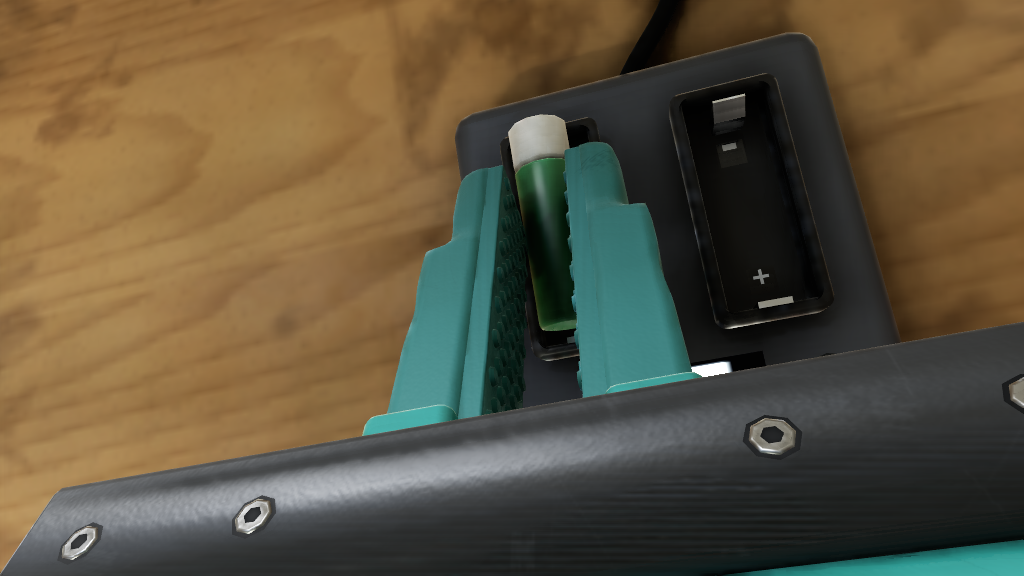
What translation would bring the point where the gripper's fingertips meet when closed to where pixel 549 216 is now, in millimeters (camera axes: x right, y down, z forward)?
(1, 5, -2)

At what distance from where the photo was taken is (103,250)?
26.0 cm

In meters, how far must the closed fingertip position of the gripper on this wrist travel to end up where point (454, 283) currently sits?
0.047

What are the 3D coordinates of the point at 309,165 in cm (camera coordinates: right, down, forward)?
(-7.5, -4.5, 24.6)

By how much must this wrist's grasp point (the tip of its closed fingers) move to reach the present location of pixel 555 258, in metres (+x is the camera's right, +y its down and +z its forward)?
(0.002, 0.015, -0.004)

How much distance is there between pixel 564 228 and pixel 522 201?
0.013 metres

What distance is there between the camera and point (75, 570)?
2.68 inches

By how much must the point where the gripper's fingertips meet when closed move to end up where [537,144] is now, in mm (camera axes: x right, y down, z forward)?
(-1, -12, 2)

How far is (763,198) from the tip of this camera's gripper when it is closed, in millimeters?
66

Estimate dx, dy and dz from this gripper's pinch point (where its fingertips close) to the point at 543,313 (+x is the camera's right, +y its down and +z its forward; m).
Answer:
(0.000, 0.027, -0.004)

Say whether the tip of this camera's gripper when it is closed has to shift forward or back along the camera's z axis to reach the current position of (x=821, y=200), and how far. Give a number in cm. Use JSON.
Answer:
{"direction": "forward", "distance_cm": 2.5}

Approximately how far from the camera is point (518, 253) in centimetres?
13.9

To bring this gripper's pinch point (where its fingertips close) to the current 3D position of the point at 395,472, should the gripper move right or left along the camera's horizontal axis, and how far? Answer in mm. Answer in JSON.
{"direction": "left", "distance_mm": 19}

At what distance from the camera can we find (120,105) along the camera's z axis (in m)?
0.272

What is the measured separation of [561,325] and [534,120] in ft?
0.157

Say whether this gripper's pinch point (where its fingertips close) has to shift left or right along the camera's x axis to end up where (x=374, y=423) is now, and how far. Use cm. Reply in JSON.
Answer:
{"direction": "left", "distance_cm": 2.5}

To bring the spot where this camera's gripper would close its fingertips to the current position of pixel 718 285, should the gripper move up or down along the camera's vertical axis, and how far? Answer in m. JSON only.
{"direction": "down", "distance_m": 0.021}

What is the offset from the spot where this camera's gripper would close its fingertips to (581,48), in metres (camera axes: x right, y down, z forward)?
(0.017, -0.062, 0.079)

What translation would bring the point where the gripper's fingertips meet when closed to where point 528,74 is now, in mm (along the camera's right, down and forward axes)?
(-2, -53, 82)
